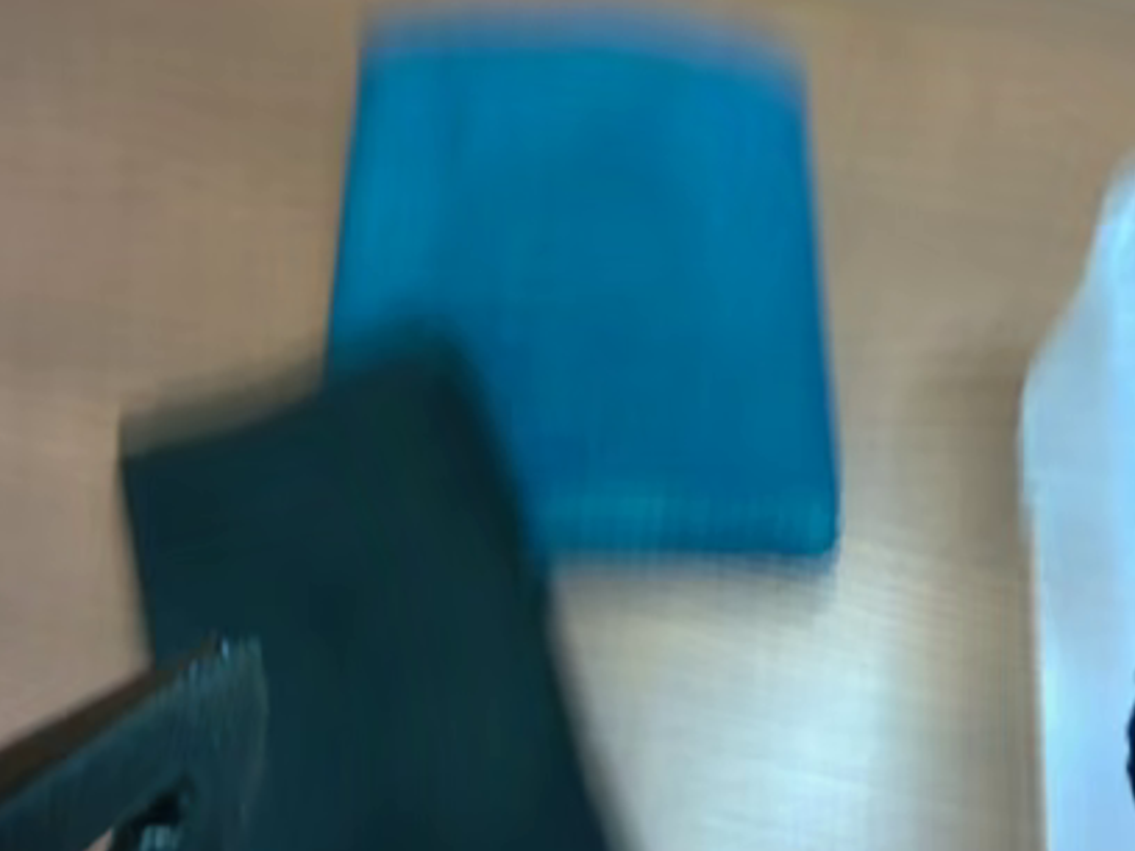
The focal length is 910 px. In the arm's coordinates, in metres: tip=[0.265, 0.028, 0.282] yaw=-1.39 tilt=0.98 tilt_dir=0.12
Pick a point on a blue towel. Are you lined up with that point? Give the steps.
Blue towel: pixel (582, 187)
Where the gripper would land, going straight down: (621, 834)
Offset right in the picture ≈ -0.032 m
Offset up in the picture ≈ 0.271 m
Picture right, in the arm's axes = (cos(yaw), sin(yaw)) = (cos(-1.39), sin(-1.39)) = (0.180, -0.984)
Picture up, in the arm's axes = (-sin(yaw), cos(yaw)) = (0.984, 0.180)
Move = offset right · picture right + offset up · picture up = -0.032 · (0.180, -0.984) + 0.271 · (0.984, 0.180) = (0.261, 0.080) m
New position = tip + move = (0.265, 0.028) + (0.261, 0.080) = (0.526, 0.108) m
Length of the move = √(0.261² + 0.080²) = 0.273 m
Lined up (within 0.02 m)? 0.273 ≥ 0.02, so no
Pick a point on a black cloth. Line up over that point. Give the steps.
Black cloth: pixel (329, 527)
Where the gripper would land, going straight down: (621, 834)
Offset right in the picture ≈ -0.110 m
Offset up in the picture ≈ 0.094 m
Picture right, in the arm's axes = (cos(yaw), sin(yaw)) = (cos(-1.39), sin(-1.39)) = (0.180, -0.984)
Picture up, in the arm's axes = (-sin(yaw), cos(yaw)) = (0.984, 0.180)
Move = offset right · picture right + offset up · picture up = -0.110 · (0.180, -0.984) + 0.094 · (0.984, 0.180) = (0.073, 0.125) m
New position = tip + move = (0.265, 0.028) + (0.073, 0.125) = (0.338, 0.153) m
Length of the move = √(0.073² + 0.125²) = 0.145 m
Lined up before moving (within 0.02 m)? 0.145 ≥ 0.02, so no
